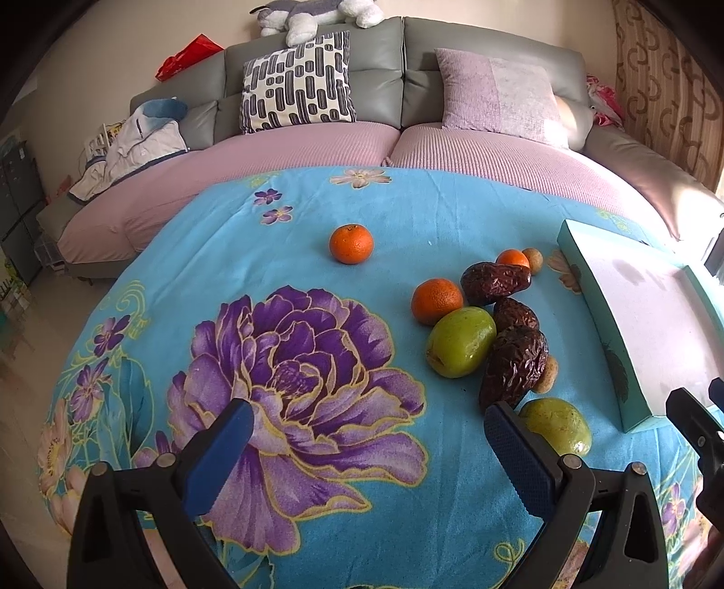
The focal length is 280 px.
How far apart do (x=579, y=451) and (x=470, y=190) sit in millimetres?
345

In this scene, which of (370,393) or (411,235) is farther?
(411,235)

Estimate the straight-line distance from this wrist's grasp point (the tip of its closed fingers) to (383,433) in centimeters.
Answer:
3.5

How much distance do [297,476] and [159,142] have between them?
138.7 centimetres

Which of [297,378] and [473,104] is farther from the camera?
[473,104]

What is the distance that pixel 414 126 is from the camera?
772 mm

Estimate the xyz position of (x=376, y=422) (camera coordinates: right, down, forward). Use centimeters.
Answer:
(0.6, 5.9, 15.2)

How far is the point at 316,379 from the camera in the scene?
0.562 feet

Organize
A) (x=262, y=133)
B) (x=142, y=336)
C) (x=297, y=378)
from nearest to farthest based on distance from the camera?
(x=297, y=378), (x=142, y=336), (x=262, y=133)

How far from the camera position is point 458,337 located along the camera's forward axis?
0.503 ft

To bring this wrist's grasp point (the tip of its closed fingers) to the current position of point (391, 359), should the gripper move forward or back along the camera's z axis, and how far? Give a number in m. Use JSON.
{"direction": "forward", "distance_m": 0.049}

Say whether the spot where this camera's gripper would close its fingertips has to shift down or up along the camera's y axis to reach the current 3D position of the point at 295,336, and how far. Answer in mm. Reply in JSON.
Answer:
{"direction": "up", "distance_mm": 23}

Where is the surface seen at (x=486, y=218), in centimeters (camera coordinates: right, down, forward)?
(14.2, -12.0, 29.3)

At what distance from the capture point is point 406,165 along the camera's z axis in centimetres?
46.6

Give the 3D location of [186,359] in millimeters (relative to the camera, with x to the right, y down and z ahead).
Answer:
(-139, 31, 180)

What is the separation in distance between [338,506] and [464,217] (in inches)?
12.07

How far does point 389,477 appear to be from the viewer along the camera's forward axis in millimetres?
132

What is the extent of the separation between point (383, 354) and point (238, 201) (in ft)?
1.05

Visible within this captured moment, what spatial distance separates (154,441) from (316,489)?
12.3cm

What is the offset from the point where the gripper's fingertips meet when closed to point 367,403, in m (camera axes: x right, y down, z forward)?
(0.001, 0.015, 0.030)

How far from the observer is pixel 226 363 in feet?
0.58

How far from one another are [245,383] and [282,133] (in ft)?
2.48

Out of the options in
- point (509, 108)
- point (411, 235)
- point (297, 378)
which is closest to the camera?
point (297, 378)

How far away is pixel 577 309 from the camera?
20.0cm

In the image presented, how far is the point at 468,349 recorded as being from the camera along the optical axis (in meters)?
0.15

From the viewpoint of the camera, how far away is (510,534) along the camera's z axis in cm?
10.0

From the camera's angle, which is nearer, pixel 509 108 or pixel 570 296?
pixel 570 296
